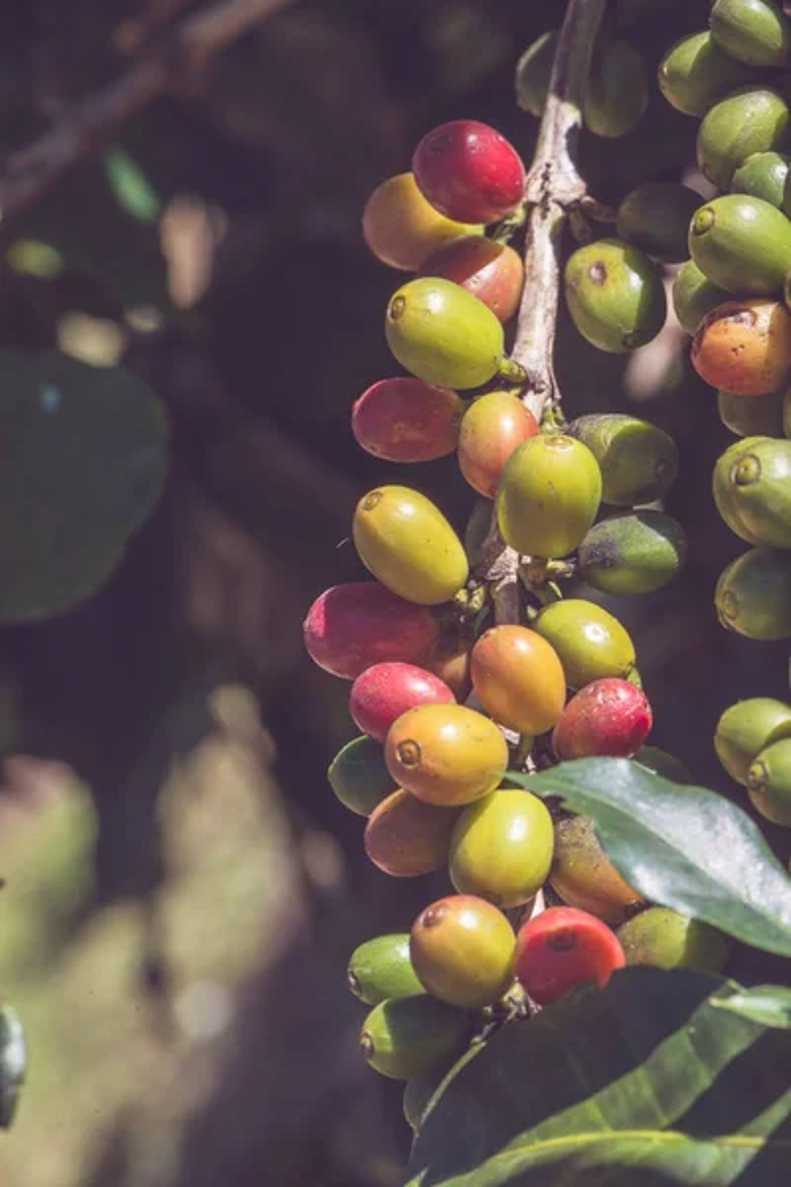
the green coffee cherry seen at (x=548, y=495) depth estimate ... 9.7 inches
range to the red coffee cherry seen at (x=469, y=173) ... 10.8 inches
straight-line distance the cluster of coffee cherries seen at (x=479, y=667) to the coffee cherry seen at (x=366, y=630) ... 0.7 inches
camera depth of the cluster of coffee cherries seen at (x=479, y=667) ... 9.8 inches
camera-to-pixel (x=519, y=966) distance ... 9.4 inches
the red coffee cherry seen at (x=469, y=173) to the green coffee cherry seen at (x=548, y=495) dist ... 2.0 inches
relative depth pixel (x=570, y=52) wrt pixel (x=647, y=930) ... 2.0 inches
